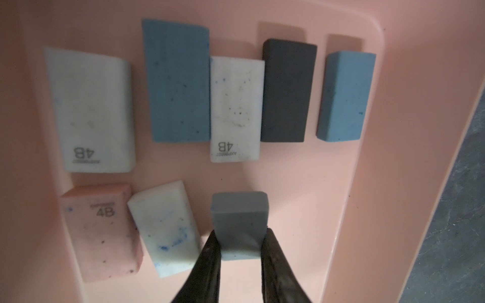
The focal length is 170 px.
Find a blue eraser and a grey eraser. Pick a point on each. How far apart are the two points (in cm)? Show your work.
Blue eraser: at (175, 43), depth ≈ 6.2 cm
Grey eraser: at (240, 210), depth ≈ 7.4 cm
Offset across the image ≈ 6.6 cm
Depth offset = 7.4 - 6.2 = 1.2 cm
Straight-line distance = √(offset across the image² + depth offset²) = √(6.6² + 1.2²) = 6.7 cm
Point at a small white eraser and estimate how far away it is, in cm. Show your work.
Location: (90, 79)
Opposite edges: (87, 53), (94, 172)
Span in the image = √((94 - 87)² + (172 - 53)²) = 119 px
Real span ≈ 4.2 cm
Distance from the camera = focal length · real span / span in the image = 170 · 4.2 / 119 = 6.0 cm
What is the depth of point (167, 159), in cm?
8.0
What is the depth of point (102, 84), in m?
0.061
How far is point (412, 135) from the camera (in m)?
0.085
